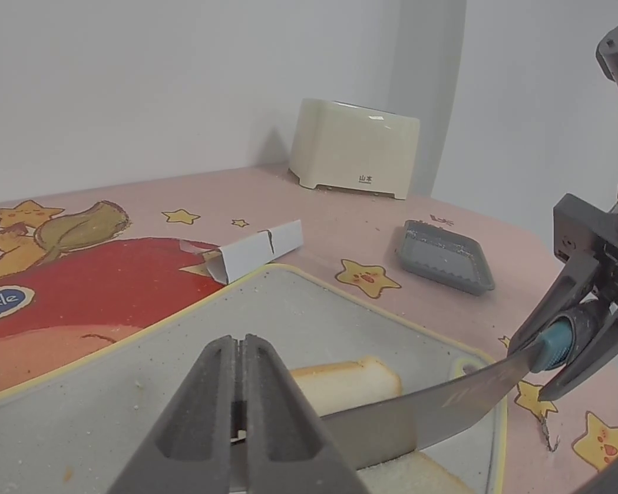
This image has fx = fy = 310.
How far is the toaster at column 353, row 149 from where the picture was taken, in cm?
About 54.5 cm.
Which is the far one, the spot at column 13, row 365 or the spot at column 211, row 129?
Looks like the spot at column 211, row 129.
The toaster at column 353, row 149 and the dark grey plate at column 440, row 255: distance, in cm?
Close to 26.5 cm.
